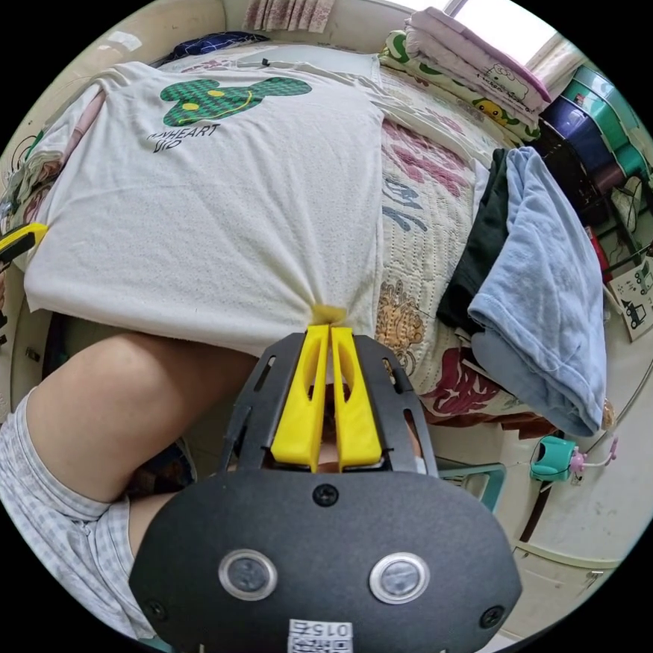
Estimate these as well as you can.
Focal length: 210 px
pixel <493, 403> vs pixel <475, 451> closest: Pixel <493, 403>
measured depth of pixel <339, 225>: 10 inches
d(pixel <493, 403>, pixel <339, 225>): 17 inches
